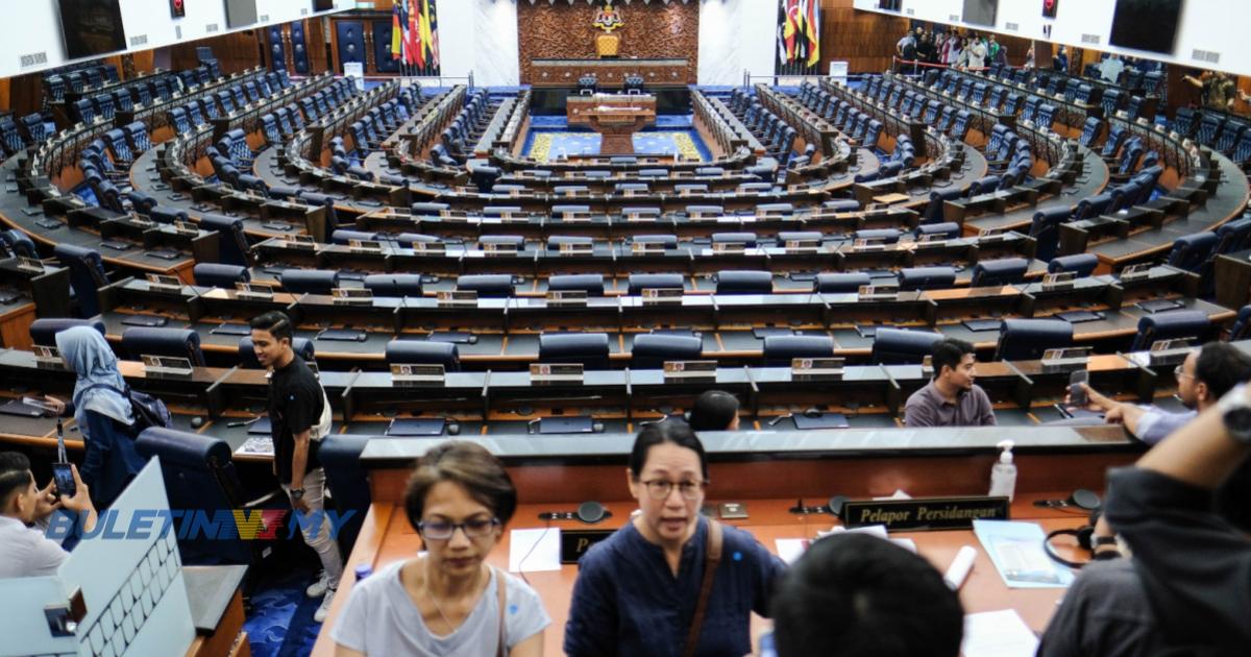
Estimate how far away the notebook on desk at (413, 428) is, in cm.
486.7
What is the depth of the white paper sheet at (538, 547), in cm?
275.0
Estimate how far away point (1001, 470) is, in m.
2.836
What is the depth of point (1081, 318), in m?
6.523
